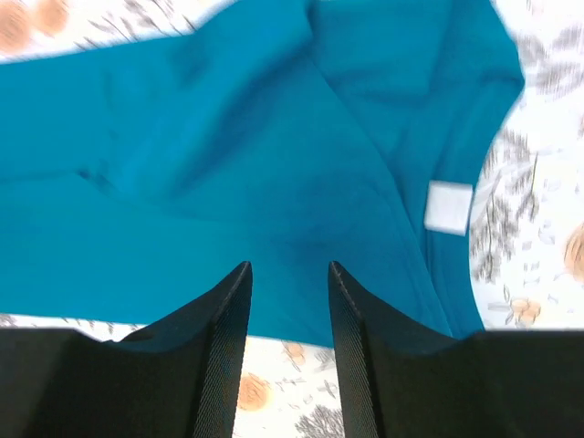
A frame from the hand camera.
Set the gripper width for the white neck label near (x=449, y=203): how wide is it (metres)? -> approx. 0.023 m
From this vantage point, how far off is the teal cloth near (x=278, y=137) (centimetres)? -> approx. 22.4 cm
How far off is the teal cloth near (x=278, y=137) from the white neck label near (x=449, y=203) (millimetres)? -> approx. 108 mm
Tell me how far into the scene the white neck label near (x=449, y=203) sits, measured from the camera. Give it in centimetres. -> approx. 20.3 cm
